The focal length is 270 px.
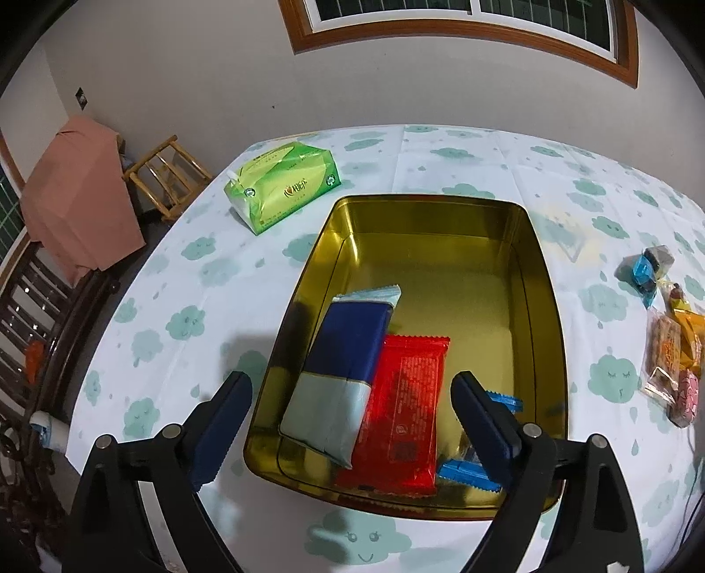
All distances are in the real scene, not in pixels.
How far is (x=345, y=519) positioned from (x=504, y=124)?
1.293 meters

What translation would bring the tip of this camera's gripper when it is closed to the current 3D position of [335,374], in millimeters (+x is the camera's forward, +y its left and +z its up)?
(39, 10, -13)

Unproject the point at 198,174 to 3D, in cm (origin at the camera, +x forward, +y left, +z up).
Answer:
(132.6, 91.9, 75.2)

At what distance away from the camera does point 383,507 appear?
0.372 ft

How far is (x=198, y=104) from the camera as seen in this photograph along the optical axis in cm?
101.4

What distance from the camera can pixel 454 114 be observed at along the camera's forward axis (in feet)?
2.871

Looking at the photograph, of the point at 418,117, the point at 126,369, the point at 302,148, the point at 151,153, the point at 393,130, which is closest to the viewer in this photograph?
the point at 126,369

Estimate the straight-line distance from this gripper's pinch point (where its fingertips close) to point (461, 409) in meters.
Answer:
0.057

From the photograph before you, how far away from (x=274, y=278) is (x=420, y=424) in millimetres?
195

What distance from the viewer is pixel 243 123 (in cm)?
110.3

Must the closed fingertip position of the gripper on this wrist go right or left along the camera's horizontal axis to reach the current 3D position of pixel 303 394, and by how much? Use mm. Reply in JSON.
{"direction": "left", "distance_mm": 31}

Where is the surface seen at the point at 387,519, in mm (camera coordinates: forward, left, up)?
(130, -23, -139)

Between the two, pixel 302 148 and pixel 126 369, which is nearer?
pixel 126 369

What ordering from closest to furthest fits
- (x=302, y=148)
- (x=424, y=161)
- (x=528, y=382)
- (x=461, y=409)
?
(x=461, y=409) < (x=528, y=382) < (x=302, y=148) < (x=424, y=161)

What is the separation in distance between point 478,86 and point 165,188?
159.9 cm

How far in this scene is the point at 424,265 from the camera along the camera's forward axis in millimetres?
241

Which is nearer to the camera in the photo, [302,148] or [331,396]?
[331,396]

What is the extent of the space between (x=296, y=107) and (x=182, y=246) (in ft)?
3.385

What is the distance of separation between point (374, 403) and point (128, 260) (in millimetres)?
2410

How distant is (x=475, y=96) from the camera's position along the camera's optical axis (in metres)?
0.778

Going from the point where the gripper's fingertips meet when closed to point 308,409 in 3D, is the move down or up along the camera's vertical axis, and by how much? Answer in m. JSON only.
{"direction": "down", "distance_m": 0.035}

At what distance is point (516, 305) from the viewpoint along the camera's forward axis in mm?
199

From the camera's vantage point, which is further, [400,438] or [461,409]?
[400,438]

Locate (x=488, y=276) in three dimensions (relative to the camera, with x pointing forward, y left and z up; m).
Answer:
(0.222, -0.123, 0.021)

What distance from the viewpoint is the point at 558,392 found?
0.117 meters

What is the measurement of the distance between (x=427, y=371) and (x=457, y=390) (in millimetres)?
74

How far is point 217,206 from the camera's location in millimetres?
398
